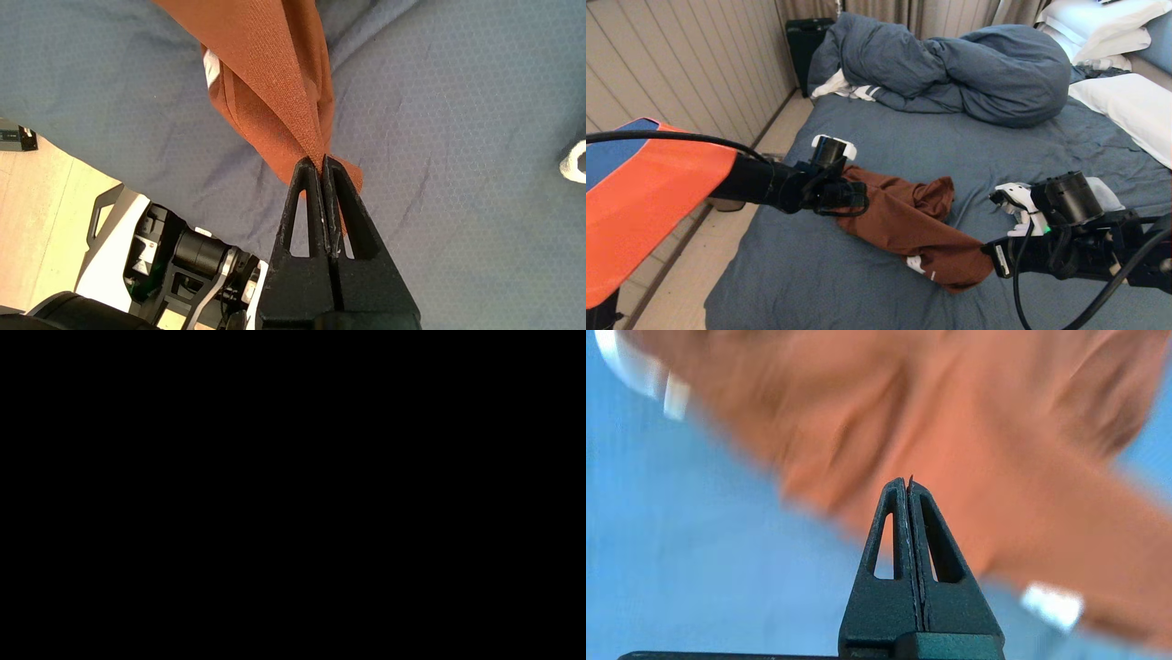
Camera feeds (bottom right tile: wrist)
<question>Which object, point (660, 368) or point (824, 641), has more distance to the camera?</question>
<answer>point (824, 641)</answer>
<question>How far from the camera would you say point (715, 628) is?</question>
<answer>about 23.8cm</answer>
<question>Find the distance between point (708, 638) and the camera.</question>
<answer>about 23.6cm</answer>
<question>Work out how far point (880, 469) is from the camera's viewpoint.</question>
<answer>about 25.4cm</answer>
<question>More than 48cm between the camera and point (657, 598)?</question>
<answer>nope</answer>
